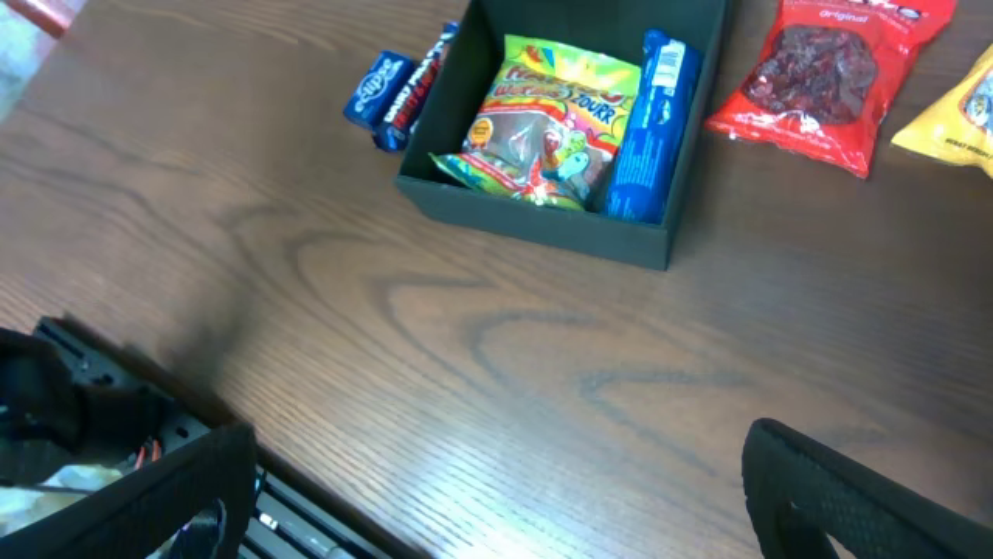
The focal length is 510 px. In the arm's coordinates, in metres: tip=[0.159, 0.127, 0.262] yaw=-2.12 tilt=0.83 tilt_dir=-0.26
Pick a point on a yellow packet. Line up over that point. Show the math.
Yellow packet: at (950, 134)
Going straight down, the gripper lands at: (613, 462)
Error right in the image ~ 0.231 m
Error up in the image ~ 0.201 m
Image right, in the arm's axes = (cos(yaw), sin(yaw)) = (cos(-2.12), sin(-2.12)) = (-0.522, -0.853)
Image up, in the arm's axes = (-sin(yaw), cos(yaw)) = (0.853, -0.522)
Move = error right * image right + error up * image up = 0.231 * (-0.522, -0.853) + 0.201 * (0.853, -0.522) = (0.051, -0.302) m
New position = tip + move = (0.159, 0.127) + (0.051, -0.302) = (0.210, -0.175) m
Distance to move = sqrt(0.051**2 + (-0.302)**2) = 0.306 m
Already lined up (within 0.02 m)? 0.306 >= 0.02, so no
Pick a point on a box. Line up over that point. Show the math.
Box: at (601, 25)
Going straight down, the gripper lands at: (613, 462)
Error right in the image ~ 0.019 m (as if seen from straight overhead; perspective puts the point's pixel left of the landing spot)
Error up in the image ~ 0.328 m
Image right, in the arm's axes = (cos(yaw), sin(yaw)) = (cos(-2.12), sin(-2.12)) = (-0.522, -0.853)
Image up, in the arm's axes = (-sin(yaw), cos(yaw)) = (0.853, -0.522)
Move = error right * image right + error up * image up = 0.019 * (-0.522, -0.853) + 0.328 * (0.853, -0.522) = (0.270, -0.187) m
New position = tip + move = (0.159, 0.127) + (0.270, -0.187) = (0.429, -0.060) m
Distance to move = sqrt(0.270**2 + (-0.187)**2) = 0.328 m
Already lined up (within 0.02 m)? 0.328 >= 0.02, so no
